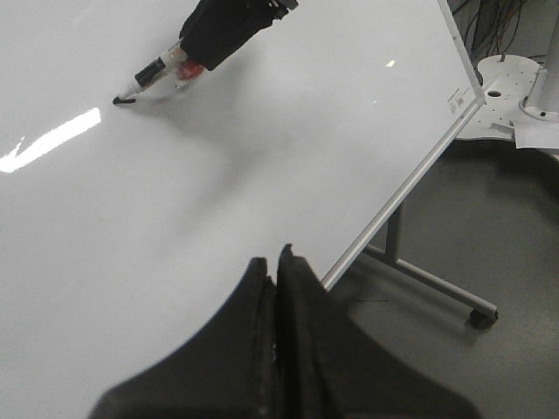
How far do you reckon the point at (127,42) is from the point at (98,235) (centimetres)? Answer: 17.2 centimetres
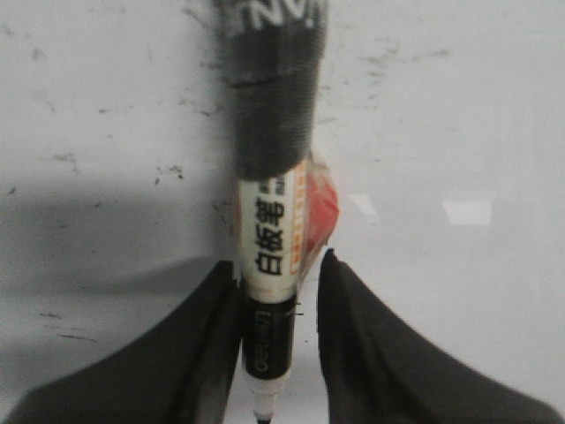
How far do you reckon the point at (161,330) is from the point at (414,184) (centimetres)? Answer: 8.9 centimetres
